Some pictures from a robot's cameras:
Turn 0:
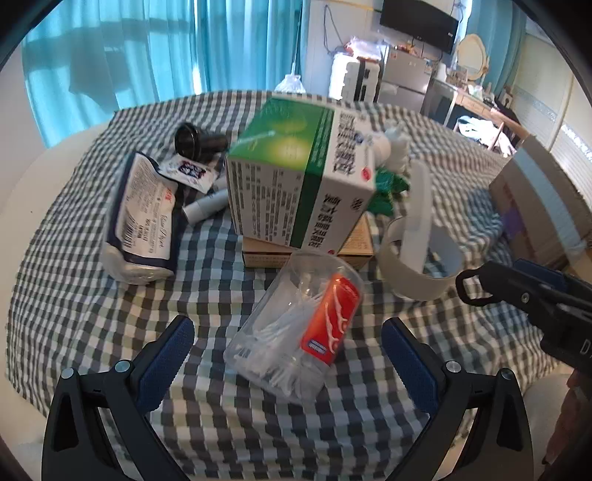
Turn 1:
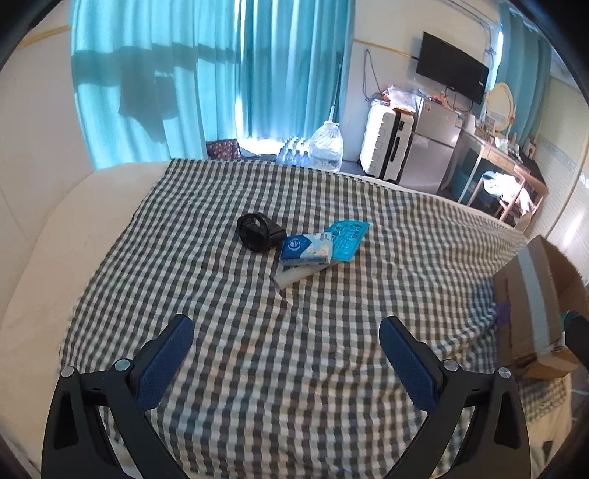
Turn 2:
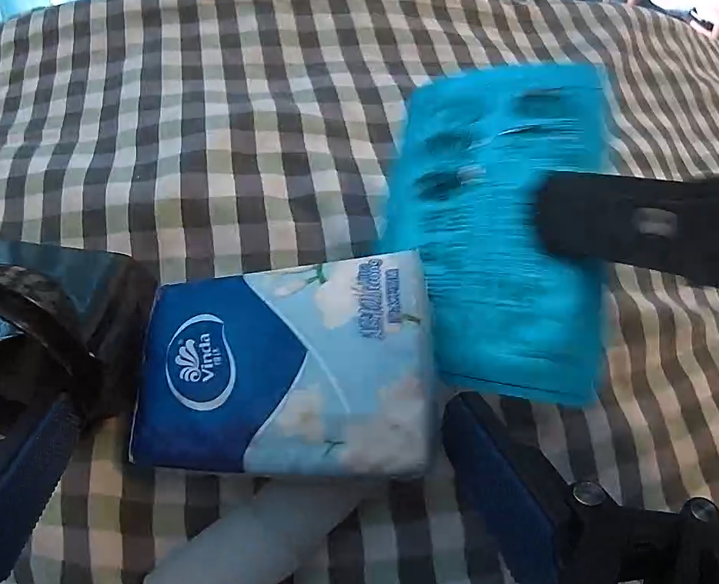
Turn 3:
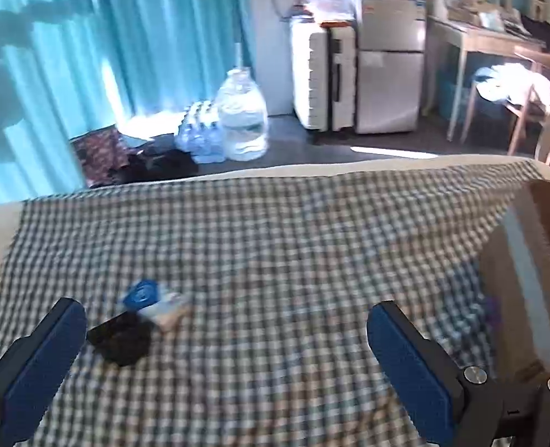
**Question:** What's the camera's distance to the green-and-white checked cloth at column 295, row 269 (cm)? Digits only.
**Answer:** 46.8

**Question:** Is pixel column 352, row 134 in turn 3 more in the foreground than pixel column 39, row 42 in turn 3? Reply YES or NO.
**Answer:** NO

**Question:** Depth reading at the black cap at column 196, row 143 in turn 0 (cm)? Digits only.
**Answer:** 24.2

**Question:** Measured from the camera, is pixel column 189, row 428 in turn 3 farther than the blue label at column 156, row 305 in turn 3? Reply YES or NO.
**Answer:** NO

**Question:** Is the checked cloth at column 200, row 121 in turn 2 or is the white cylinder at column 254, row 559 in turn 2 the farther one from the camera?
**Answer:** checked cloth

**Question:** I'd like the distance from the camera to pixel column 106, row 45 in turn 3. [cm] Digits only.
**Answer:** 170.1

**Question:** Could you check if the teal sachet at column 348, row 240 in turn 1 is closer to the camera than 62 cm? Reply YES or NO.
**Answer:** YES

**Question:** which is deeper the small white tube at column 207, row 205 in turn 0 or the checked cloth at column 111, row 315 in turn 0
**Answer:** small white tube

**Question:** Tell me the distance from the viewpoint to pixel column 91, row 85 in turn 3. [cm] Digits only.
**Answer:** 165.2

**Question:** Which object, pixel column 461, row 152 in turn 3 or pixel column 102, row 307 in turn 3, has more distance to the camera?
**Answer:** pixel column 461, row 152 in turn 3

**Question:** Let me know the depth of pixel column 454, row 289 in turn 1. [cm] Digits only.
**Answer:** 31.7

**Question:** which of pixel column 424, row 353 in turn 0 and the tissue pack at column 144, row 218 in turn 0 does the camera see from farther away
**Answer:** tissue pack at column 144, row 218 in turn 0

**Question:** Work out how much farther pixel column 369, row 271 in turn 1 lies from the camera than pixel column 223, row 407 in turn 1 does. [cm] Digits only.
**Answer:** 13.8

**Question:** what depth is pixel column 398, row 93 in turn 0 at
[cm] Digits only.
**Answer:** 121.8

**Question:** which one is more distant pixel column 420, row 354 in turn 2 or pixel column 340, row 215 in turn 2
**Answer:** pixel column 340, row 215 in turn 2

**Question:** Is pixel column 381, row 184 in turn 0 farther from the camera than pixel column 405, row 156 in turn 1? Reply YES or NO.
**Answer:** NO

